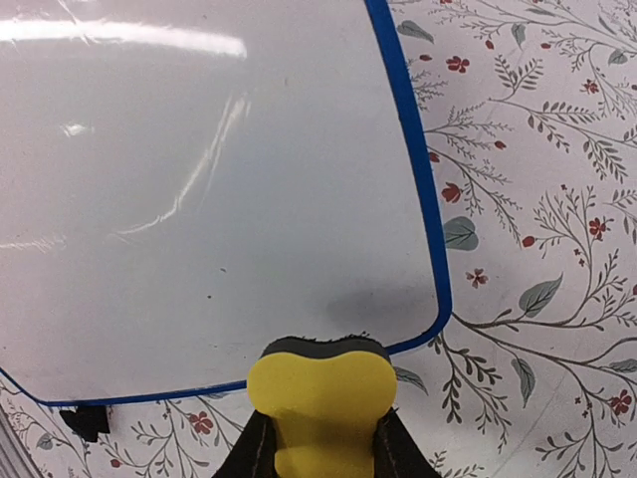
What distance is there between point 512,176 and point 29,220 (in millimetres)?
244

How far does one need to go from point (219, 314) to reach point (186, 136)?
0.070m

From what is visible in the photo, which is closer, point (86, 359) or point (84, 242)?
point (84, 242)

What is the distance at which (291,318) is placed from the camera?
0.432 feet

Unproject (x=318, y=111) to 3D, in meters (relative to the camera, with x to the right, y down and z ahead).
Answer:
(0.000, -0.036, 0.093)

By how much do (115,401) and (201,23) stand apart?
205 millimetres

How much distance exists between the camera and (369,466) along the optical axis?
3.09 inches

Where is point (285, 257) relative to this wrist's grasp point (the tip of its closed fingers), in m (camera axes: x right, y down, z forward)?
(-0.014, -0.045, 0.024)

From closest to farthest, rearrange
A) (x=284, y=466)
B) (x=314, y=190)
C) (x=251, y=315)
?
(x=284, y=466), (x=314, y=190), (x=251, y=315)

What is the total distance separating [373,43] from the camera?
0.271 feet

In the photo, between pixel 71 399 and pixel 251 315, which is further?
pixel 71 399

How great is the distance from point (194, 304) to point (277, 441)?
67 millimetres

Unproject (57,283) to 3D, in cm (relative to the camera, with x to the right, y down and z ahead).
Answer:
(-11.7, 2.0, 11.9)

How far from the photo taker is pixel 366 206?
0.109 metres

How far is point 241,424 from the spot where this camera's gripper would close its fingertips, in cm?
10.4

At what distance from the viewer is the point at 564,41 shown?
0.630 feet

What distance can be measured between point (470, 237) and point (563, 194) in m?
0.069

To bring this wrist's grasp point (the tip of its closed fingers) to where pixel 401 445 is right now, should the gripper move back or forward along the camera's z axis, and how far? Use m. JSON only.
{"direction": "back", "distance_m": 0.026}

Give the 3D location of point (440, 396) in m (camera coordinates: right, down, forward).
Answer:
(0.062, 0.082, 0.154)

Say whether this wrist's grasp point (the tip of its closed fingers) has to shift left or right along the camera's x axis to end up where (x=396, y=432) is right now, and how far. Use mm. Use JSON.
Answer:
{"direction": "right", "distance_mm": 18}

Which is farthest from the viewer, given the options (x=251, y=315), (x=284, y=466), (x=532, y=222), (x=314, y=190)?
(x=532, y=222)

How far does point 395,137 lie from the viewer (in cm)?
9.7

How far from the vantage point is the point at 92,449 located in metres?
0.181

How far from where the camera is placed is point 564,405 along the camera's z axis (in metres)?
0.136

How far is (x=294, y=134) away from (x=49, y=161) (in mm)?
89

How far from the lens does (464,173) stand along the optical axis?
0.182 metres

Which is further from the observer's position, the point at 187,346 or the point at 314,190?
the point at 187,346
